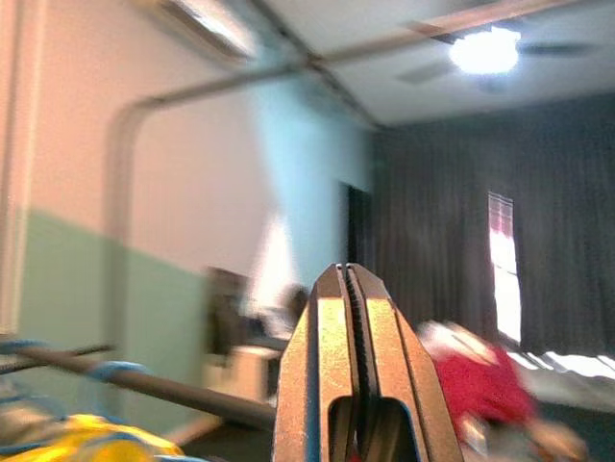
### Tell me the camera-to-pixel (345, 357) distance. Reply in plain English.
Looking through the camera, pixel (345, 357) is about 7.3 cm away.

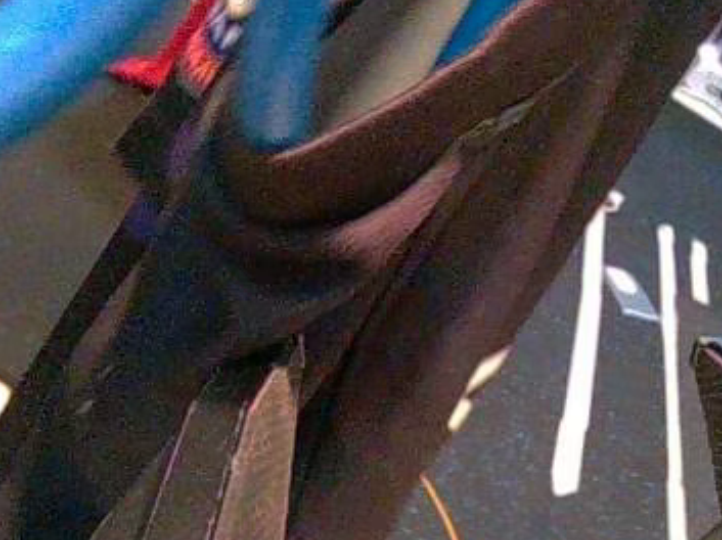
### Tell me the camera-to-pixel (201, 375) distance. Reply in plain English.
Looking through the camera, pixel (201, 375) is about 10.3 cm away.

